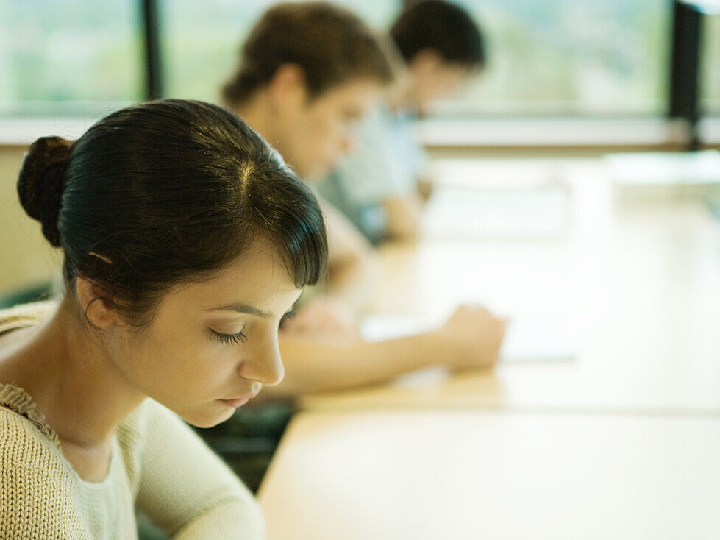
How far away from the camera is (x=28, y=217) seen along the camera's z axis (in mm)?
835

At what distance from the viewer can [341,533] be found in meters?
0.94

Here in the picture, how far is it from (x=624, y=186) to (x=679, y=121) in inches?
41.3

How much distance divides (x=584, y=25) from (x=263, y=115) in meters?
2.13

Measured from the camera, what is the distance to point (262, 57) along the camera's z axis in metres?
1.72

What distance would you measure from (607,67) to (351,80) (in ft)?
6.93

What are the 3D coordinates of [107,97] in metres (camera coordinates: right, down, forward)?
(-1.01, -0.69, 3.63)

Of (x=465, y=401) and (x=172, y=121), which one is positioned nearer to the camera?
(x=172, y=121)

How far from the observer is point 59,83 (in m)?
3.61

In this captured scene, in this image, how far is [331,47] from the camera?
1.70 metres

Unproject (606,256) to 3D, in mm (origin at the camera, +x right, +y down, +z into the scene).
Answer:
(570, -31, 2097)

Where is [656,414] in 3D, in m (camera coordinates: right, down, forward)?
(0.40, 0.19, 1.22)

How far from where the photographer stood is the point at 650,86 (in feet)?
11.6

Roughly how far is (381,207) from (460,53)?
0.58 meters

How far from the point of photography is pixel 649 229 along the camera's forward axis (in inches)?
92.8

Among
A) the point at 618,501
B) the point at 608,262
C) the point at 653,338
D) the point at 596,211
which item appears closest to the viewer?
the point at 618,501

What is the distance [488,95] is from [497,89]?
4 centimetres

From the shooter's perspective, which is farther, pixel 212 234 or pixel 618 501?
pixel 618 501

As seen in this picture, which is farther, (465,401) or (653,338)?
(653,338)

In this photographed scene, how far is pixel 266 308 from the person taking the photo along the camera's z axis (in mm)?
754

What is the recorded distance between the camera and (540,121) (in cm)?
365

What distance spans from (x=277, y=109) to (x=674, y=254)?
99cm

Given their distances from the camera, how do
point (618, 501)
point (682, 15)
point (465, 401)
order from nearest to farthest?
point (618, 501)
point (465, 401)
point (682, 15)
